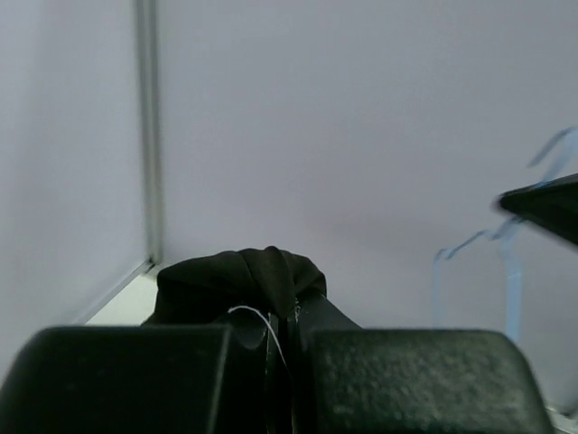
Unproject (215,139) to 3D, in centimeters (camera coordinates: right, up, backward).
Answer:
(-15.0, 16.1, -70.4)

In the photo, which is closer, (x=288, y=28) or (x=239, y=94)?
(x=288, y=28)

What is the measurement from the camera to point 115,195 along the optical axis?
27.93 inches

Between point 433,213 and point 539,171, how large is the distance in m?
0.171

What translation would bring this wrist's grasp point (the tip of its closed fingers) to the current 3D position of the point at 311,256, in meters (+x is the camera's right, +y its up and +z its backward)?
(0.047, -0.059, -0.619)

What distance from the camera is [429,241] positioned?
0.662m

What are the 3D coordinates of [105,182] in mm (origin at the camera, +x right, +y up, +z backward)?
(-355, 73, -671)

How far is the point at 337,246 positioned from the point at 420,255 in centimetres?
16.4

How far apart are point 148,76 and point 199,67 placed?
0.106m

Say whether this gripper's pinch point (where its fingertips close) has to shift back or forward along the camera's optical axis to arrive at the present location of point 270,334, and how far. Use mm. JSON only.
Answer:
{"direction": "back", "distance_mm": 77}

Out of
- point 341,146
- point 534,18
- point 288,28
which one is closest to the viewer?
point 534,18

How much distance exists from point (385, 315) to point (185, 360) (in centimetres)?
80.3

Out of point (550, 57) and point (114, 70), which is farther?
point (114, 70)

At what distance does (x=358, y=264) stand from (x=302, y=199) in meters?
0.181

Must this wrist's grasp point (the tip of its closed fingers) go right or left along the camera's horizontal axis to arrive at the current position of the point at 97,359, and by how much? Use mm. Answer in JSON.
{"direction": "left", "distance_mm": 16}

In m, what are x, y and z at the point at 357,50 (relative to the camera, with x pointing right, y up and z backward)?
(0.105, 0.267, -0.550)

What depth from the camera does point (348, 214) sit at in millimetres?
690

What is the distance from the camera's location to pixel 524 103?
51.2cm

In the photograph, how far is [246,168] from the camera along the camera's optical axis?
2.340 ft

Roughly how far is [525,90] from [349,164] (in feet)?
0.931

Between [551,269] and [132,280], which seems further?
[132,280]

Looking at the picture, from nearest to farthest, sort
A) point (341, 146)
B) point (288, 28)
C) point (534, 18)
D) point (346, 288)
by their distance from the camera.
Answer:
1. point (534, 18)
2. point (288, 28)
3. point (341, 146)
4. point (346, 288)

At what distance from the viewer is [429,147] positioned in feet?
1.912

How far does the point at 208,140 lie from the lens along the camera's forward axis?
2.328 ft

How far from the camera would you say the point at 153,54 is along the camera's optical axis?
655 mm

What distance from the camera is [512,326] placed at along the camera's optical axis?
0.693m

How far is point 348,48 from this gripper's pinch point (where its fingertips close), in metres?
0.506
